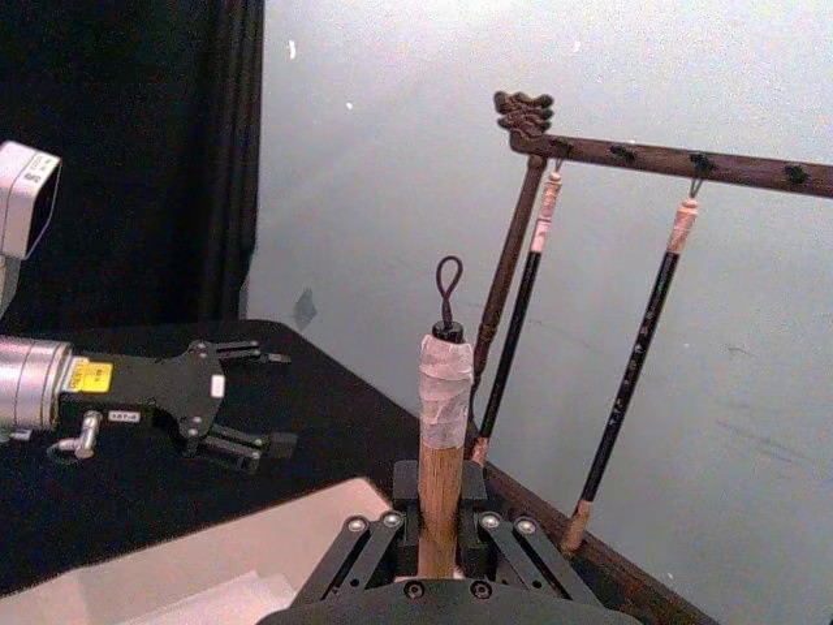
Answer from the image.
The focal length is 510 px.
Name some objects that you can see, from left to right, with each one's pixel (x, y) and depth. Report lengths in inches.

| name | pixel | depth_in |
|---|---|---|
| black curtain | [150, 110] | 33.6 |
| beige felt mat | [286, 541] | 16.3 |

